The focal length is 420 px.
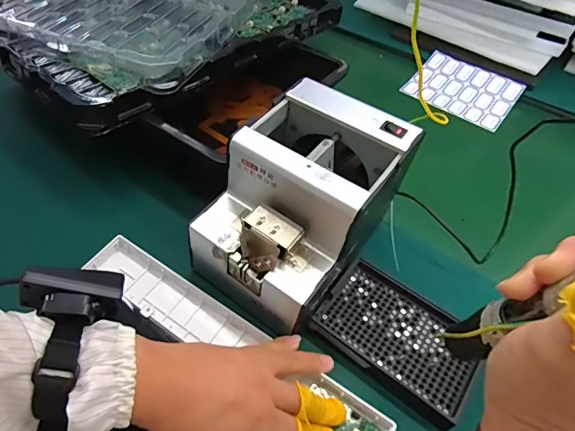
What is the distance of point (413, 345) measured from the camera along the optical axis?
0.40 m

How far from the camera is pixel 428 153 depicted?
849mm

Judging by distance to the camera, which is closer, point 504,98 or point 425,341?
point 425,341

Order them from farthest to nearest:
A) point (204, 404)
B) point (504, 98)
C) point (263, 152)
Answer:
1. point (504, 98)
2. point (263, 152)
3. point (204, 404)

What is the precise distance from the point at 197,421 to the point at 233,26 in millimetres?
477

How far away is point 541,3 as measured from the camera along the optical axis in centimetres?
69.8

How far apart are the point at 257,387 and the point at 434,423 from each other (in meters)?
0.15

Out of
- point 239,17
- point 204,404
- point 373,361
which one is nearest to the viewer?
point 204,404

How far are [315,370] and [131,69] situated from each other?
0.39 meters

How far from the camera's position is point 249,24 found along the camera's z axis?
2.068ft

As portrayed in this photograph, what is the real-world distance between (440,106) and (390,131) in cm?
37.6

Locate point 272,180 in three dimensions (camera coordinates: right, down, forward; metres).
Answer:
(-0.014, -0.029, 0.348)

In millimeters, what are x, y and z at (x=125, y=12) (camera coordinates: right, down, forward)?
(-231, -289, 558)

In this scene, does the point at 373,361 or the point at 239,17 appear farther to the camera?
the point at 239,17

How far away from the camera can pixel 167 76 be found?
454 millimetres

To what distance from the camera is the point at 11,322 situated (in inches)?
9.63

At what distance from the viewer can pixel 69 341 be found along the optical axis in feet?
0.84

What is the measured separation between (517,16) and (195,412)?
0.76 m

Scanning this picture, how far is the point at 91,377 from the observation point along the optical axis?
242 millimetres

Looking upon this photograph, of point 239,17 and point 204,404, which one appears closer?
point 204,404

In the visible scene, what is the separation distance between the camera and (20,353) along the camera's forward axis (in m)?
0.24

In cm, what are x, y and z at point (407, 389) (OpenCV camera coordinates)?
(9.8, 14.7, 37.6)

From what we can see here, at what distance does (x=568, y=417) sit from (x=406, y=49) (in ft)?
2.48
